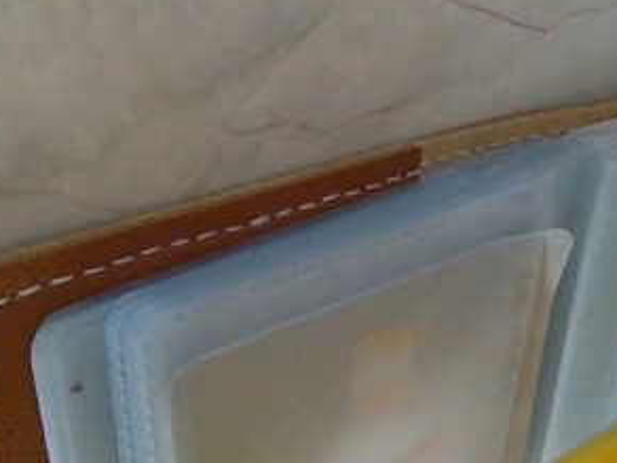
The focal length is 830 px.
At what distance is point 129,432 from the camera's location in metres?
0.080

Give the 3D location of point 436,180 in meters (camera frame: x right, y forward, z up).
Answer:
(0.015, 0.099, 0.006)

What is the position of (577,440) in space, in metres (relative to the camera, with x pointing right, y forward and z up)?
(0.040, 0.126, -0.031)

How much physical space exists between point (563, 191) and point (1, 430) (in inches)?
2.88

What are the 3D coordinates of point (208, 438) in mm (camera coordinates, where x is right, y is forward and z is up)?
(-10, 83, -21)

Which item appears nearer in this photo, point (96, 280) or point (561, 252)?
point (96, 280)

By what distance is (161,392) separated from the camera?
0.078 metres

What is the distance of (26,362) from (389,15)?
1.96 inches

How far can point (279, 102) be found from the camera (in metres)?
0.083

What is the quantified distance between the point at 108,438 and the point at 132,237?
0.021 metres

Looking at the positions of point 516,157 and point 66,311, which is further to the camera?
point 516,157

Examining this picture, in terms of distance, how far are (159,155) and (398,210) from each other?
0.097 ft

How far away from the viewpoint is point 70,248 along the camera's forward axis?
74 millimetres

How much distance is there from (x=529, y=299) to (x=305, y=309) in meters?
0.038

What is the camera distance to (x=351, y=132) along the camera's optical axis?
0.091m

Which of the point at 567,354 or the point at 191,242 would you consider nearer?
the point at 191,242

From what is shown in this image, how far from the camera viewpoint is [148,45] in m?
0.072

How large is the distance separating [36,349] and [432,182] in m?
0.049

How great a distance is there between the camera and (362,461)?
100 millimetres

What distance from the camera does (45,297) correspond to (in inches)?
2.90

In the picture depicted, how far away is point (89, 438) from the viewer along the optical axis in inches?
3.10
